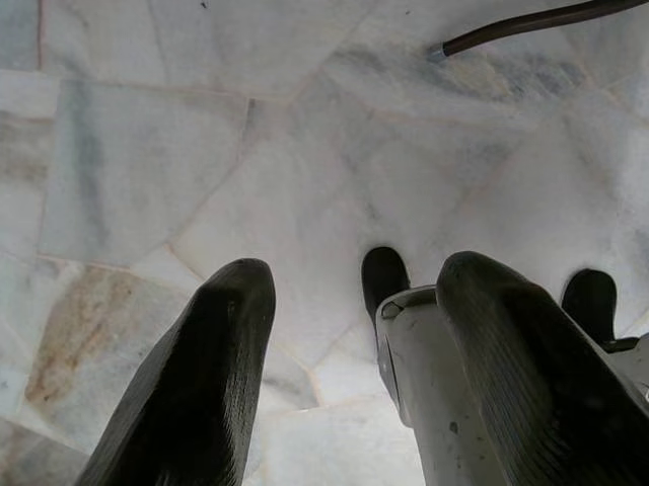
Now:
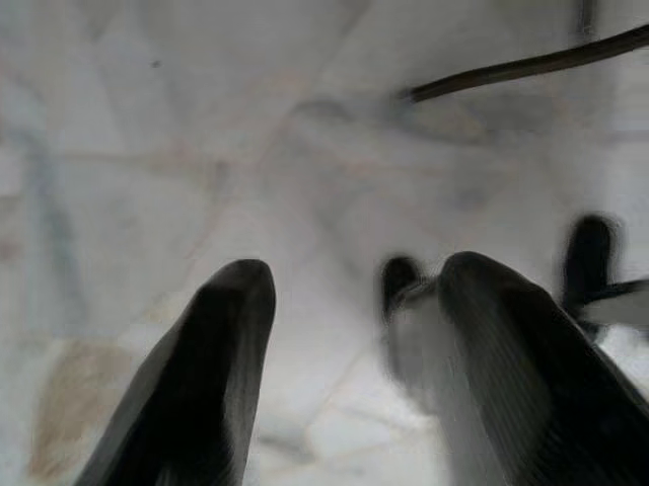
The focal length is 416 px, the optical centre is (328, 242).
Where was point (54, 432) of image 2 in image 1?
[57, 355]
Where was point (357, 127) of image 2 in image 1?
[389, 77]
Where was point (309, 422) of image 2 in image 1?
[314, 364]
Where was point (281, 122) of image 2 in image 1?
[316, 67]
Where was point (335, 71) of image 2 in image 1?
[372, 24]
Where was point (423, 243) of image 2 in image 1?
[443, 193]
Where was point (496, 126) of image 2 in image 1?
[522, 87]
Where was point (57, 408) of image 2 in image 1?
[64, 331]
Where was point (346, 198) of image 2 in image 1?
[372, 144]
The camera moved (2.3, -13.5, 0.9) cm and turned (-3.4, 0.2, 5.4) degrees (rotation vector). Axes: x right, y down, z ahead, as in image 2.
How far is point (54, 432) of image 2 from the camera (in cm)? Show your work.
Same point in image 1: (57, 355)
Lens distortion: small
Without the rotation = (57, 355) rotated by (3.4, -0.2, -5.4) degrees = (70, 354)
Shift in y = 354 - 432 = -78 px
Pixels from centre = 354 - 242 = 112 px
Depth = (focal length × move down - pixels from centre × move ahead) / shift = (416 × (-13.5) - 112 × 0.9) / (-78) = (-5616 - 100.8) / (-78) = -5716.8 / (-78) = 73.3 cm
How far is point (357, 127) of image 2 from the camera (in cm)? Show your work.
Same point in image 1: (389, 77)
Lens distortion: small
Without the rotation = (389, 77) rotated by (3.4, -0.2, -5.4) degrees = (372, 43)
Shift in y = 43 - 127 = -84 px
Pixels from centre = 43 - 242 = -199 px
Depth = (focal length × move down - pixels from centre × move ahead) / shift = (416 × (-13.5) - (-199) × 0.9) / (-84) = (-5616 - (-179.1)) / (-84) = -5436.9 / (-84) = 64.7 cm
